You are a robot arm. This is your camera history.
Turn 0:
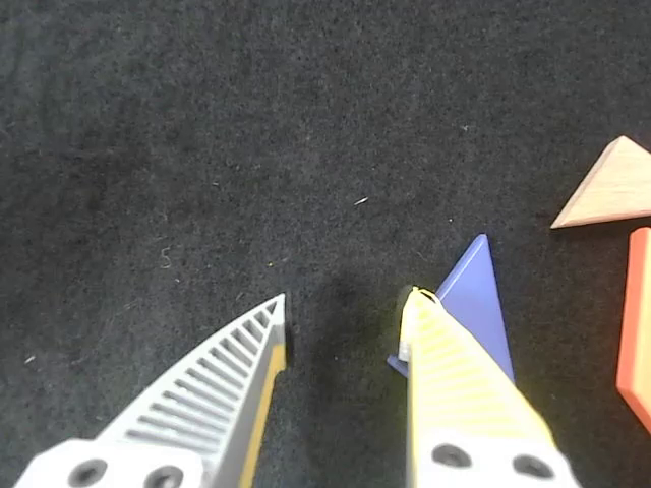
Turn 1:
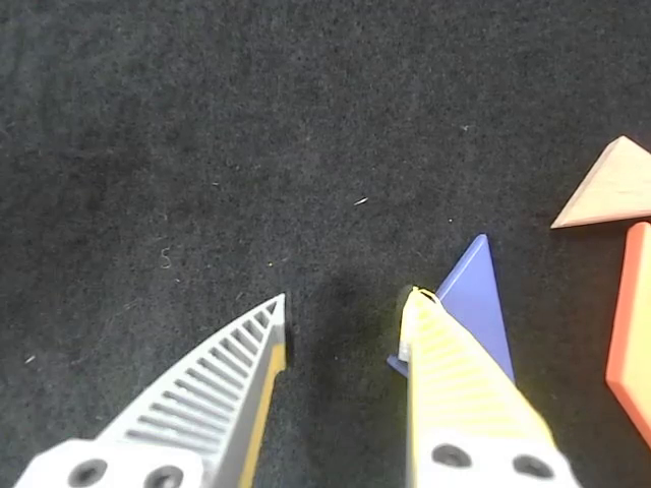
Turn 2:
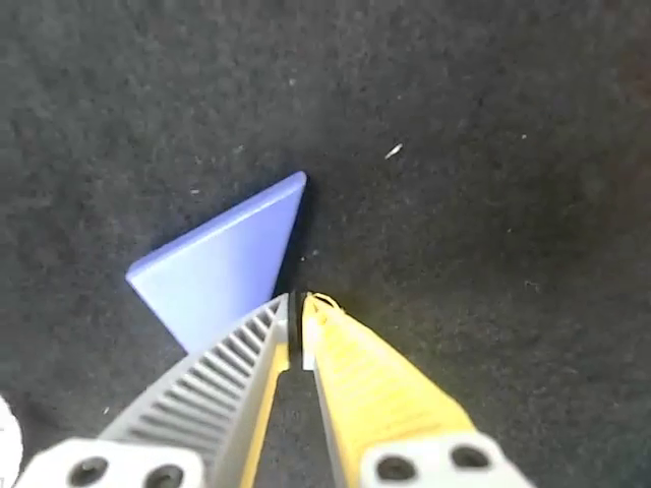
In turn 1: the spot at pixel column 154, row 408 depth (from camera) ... 3.4 in
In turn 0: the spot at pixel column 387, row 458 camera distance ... 5.4 in
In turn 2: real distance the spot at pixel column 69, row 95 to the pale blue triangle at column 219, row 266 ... 2.0 in
